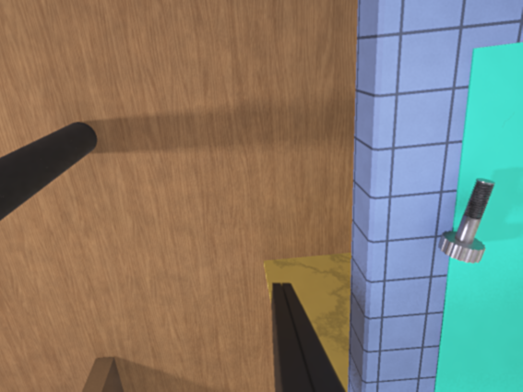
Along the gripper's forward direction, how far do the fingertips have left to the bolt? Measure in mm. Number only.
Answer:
40
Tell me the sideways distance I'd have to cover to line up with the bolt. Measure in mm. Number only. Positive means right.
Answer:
99
